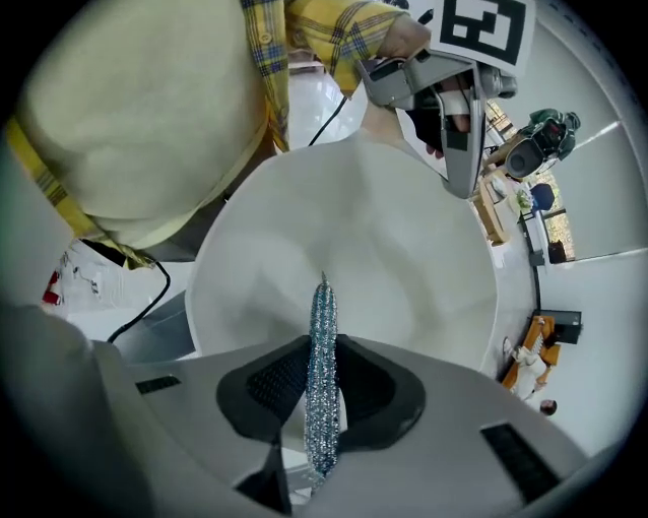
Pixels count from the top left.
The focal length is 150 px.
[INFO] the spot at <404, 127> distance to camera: 1.31 m
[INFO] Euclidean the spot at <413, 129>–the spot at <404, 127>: 0.13 m
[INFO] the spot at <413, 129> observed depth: 1.31 m
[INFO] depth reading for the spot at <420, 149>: 1.27 m
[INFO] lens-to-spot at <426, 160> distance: 1.25 m
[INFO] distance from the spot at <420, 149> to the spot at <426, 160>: 0.15 m
